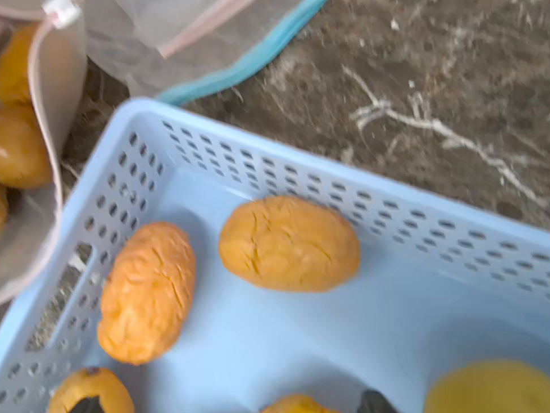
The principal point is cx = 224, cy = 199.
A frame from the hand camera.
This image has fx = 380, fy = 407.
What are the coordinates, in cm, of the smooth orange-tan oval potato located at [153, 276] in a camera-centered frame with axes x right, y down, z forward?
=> (-4.8, 4.6, 24.0)
